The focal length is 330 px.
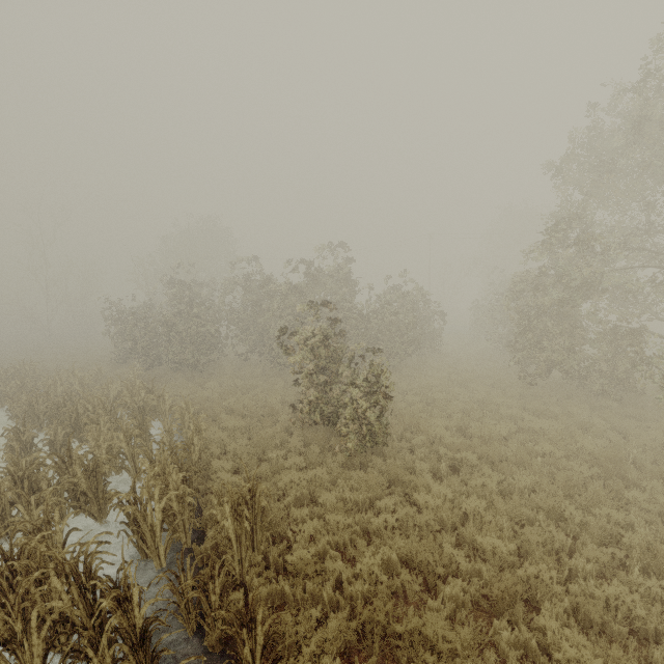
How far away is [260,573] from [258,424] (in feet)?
22.0

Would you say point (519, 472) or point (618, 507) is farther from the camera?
point (519, 472)

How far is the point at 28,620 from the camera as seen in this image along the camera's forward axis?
14.6 ft

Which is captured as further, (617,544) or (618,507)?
(618,507)

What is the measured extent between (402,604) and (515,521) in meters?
3.09

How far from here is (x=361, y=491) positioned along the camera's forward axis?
7.79 meters

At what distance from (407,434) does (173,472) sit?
696 centimetres

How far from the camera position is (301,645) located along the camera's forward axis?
4.76 m

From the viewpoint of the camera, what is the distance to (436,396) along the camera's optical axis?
13945mm

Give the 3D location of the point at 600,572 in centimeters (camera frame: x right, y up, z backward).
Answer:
(463, -414, -573)

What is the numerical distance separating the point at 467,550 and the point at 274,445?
18.9ft

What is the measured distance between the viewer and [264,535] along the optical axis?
232 inches

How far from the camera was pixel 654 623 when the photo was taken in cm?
456

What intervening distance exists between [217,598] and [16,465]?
687 cm

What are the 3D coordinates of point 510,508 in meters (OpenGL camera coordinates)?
(3.79, -3.75, -7.03)

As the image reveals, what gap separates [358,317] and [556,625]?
615 inches

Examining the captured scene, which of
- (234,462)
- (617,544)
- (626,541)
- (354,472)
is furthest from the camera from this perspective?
(234,462)

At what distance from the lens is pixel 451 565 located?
5.82 m

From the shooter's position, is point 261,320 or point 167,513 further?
point 261,320

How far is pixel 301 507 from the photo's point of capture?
7.11 m

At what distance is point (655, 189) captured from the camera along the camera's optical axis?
12.8 m

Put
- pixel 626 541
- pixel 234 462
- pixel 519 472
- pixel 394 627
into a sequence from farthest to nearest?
pixel 234 462 > pixel 519 472 > pixel 626 541 > pixel 394 627
